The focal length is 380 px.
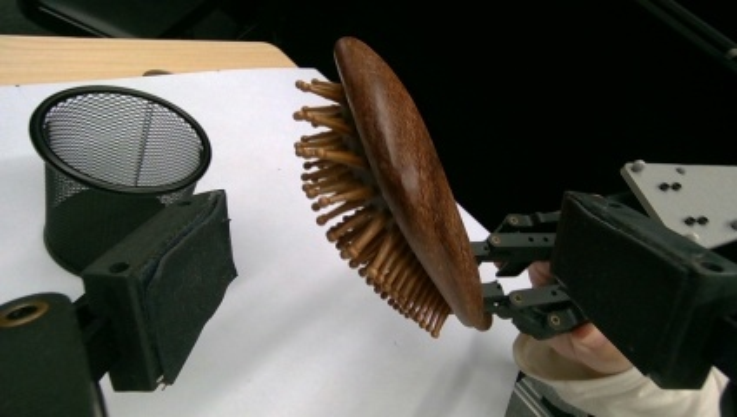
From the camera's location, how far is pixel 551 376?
0.929ft

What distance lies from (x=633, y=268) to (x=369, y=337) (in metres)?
0.29

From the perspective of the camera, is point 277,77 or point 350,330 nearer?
point 350,330

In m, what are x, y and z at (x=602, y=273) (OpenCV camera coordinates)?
(0.051, 0.014, 0.081)

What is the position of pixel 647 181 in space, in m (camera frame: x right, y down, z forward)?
(0.145, -0.013, 0.192)

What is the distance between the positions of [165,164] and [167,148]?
14 mm

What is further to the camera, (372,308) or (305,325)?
(372,308)

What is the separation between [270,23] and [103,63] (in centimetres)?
114.5

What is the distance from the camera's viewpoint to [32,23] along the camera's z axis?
74.5cm

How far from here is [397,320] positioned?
1.193ft

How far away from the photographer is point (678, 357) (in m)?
0.07

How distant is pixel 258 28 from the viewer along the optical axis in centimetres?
142.6

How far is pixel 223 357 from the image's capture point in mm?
261

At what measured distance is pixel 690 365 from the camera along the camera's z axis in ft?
0.21

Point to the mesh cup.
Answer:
(117,164)

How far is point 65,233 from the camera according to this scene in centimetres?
22.5

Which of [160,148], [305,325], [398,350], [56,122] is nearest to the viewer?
[56,122]

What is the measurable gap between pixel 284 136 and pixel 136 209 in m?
0.26

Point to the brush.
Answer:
(409, 174)
